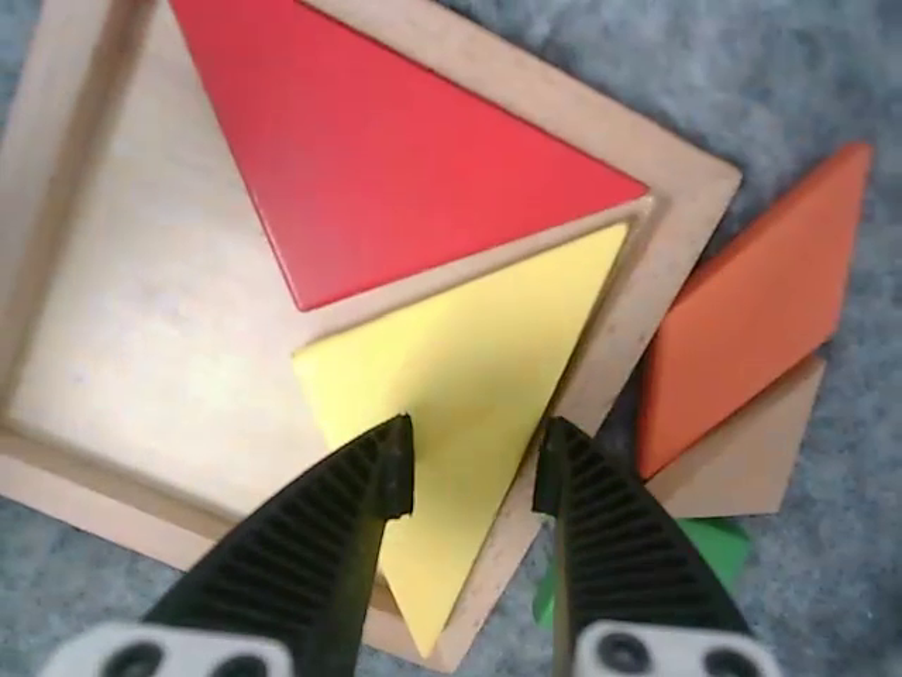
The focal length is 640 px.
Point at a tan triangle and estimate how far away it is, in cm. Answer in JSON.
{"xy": [747, 453], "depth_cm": 12.6}
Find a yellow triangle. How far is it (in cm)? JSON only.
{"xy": [472, 339], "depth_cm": 12.3}
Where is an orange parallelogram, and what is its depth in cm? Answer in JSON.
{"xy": [754, 303], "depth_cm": 12.0}
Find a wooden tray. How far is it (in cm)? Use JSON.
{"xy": [684, 212], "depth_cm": 11.5}
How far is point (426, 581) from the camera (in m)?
0.135
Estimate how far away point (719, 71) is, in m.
0.116
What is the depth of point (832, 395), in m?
0.130
